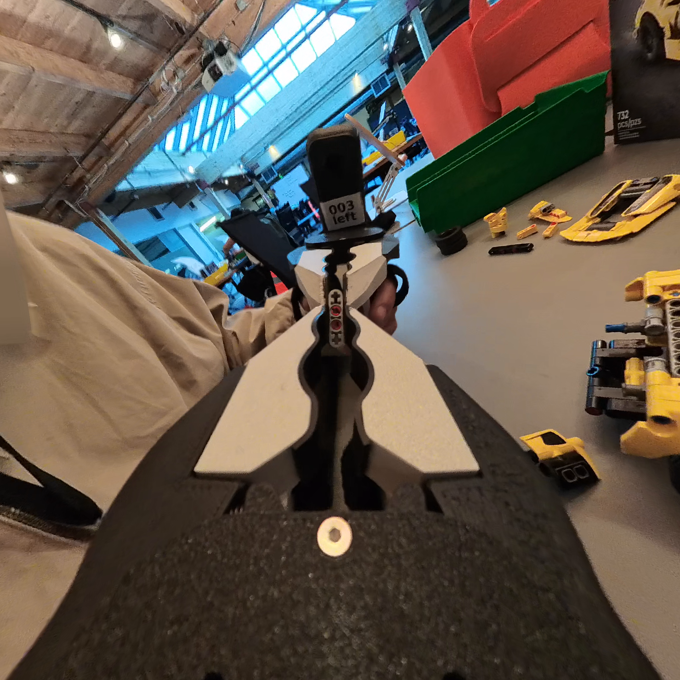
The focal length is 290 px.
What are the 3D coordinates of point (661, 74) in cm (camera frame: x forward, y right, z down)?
(34.1, 38.4, -31.7)

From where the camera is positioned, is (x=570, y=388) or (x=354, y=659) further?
(x=570, y=388)

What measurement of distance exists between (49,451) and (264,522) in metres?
0.262

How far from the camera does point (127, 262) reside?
347 millimetres

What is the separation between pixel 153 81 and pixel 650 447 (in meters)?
5.594

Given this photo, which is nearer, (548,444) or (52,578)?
(548,444)

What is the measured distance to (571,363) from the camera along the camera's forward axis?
20.9cm

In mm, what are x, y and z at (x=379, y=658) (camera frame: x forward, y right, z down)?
(38, 5, 42)

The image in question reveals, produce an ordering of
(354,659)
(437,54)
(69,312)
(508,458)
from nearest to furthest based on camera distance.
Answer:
(354,659)
(508,458)
(69,312)
(437,54)

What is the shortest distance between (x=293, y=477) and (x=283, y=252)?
4.914ft

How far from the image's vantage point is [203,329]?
0.371m

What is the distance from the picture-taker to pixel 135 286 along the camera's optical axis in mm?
334

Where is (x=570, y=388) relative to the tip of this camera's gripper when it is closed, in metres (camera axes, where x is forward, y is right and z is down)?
(0.044, 0.159, 0.048)

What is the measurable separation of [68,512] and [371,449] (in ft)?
0.841

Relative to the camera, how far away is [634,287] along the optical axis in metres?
0.179

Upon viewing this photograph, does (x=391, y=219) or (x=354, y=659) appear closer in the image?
(x=354, y=659)

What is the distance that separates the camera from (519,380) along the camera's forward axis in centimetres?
22.2

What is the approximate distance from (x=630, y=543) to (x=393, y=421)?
14.6cm

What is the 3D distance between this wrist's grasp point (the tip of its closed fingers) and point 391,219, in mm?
740

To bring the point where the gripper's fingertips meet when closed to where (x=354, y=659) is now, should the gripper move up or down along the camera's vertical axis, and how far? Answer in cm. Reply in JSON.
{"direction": "down", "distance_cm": 5.7}

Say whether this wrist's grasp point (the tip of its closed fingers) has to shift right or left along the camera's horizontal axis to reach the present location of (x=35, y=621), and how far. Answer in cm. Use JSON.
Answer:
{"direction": "left", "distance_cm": 18.5}

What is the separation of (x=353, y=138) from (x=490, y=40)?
563 mm

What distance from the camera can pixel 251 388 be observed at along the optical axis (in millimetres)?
86

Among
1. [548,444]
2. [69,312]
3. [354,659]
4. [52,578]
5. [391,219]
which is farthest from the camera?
[391,219]

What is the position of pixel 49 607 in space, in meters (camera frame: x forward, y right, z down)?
(0.180, -0.183, 0.169)

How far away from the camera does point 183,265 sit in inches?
150.30

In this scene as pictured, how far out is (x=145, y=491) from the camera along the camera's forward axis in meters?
0.060
